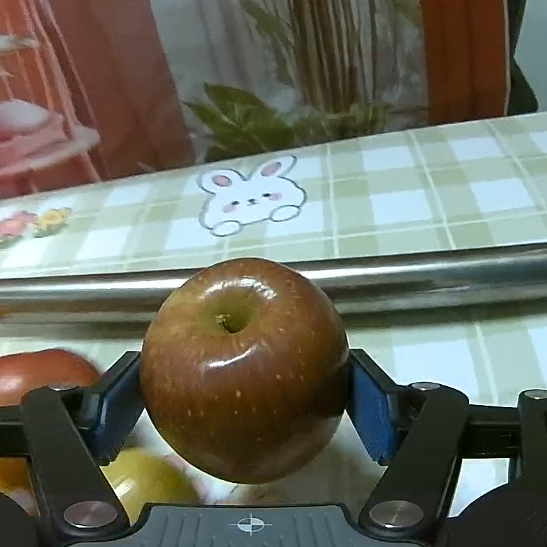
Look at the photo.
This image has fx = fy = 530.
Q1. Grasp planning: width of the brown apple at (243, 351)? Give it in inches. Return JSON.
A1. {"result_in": 2.1}

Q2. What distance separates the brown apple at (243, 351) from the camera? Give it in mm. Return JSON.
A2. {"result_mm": 118}

